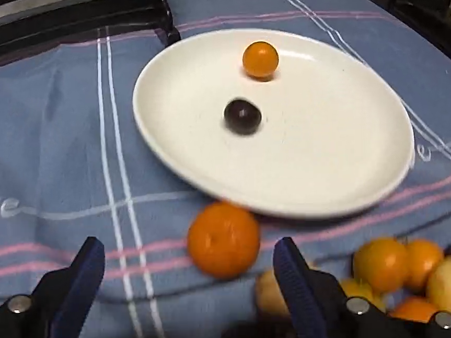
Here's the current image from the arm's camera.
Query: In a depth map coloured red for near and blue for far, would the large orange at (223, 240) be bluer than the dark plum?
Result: No.
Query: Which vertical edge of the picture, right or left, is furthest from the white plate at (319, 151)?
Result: Left.
